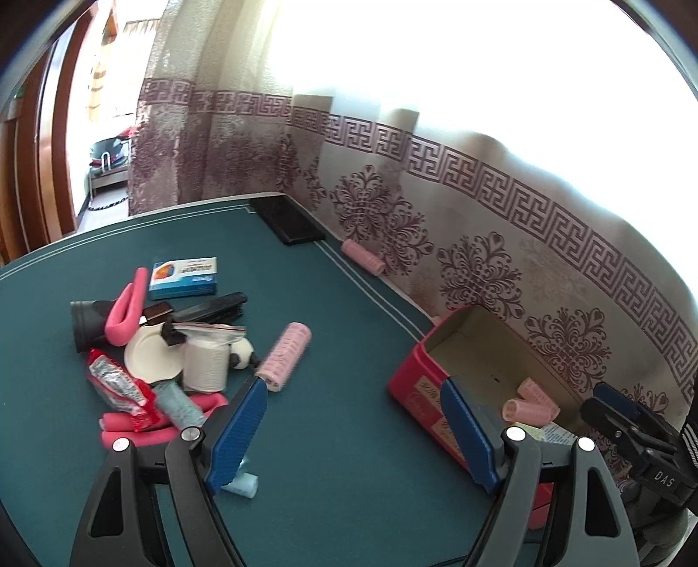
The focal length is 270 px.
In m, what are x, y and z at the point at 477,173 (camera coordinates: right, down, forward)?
(0.152, -0.163, 0.275)

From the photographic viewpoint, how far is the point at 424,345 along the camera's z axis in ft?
0.783

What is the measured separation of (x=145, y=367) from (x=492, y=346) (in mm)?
405

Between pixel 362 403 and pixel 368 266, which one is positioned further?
pixel 368 266

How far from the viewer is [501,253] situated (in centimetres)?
28.2

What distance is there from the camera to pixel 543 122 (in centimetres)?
18.4

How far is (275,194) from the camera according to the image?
1.734 ft

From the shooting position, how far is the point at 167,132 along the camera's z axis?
1.021 feet

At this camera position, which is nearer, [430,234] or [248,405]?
[248,405]

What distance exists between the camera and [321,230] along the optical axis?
458 mm

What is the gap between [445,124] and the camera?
0.818 feet

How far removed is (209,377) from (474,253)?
0.319 metres

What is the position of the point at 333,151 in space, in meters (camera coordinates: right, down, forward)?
(-0.031, -0.246, 0.374)

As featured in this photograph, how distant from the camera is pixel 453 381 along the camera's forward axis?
10.2 centimetres

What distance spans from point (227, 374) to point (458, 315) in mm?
260

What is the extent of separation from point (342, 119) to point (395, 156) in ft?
0.327

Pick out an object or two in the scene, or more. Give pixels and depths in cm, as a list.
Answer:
- green table [331, 331]: 30.0 cm
- black slab [287, 220]: 43.9 cm
- box [415, 384]: 22.3 cm
- blue-and-white carton [183, 277]: 26.3 cm

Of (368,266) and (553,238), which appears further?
(368,266)
